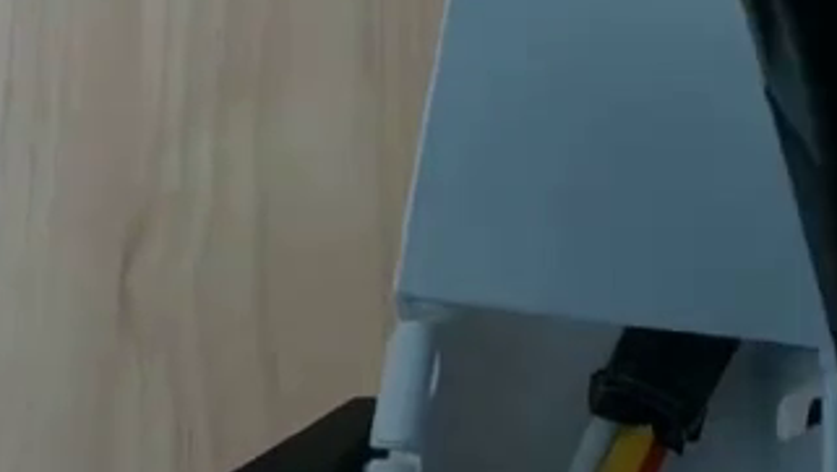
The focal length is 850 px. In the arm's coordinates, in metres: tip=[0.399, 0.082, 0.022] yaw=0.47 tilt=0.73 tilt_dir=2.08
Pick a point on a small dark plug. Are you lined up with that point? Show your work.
Small dark plug: pixel (655, 384)
Where the gripper would land if lowered vertically: (610, 439)
Gap right in the image ~ 0.006 m
Gap up in the image ~ 0.006 m
Image right, in the arm's axes = (cos(yaw), sin(yaw)) = (cos(0.47), sin(0.47)) = (0.892, 0.453)
Image up, in the arm's axes = (-sin(yaw), cos(yaw)) = (-0.453, 0.892)
Move = gap right * image right + gap up * image up = 0.006 * (0.892, 0.453) + 0.006 * (-0.453, 0.892) = (0.003, 0.008) m
Target = tip + move = (0.399, 0.082) + (0.003, 0.008) = (0.402, 0.090) m
Distance to move = sqrt(0.003**2 + 0.008**2) = 0.009 m
Lined up (within 0.02 m)? 0.009 < 0.02, so yes
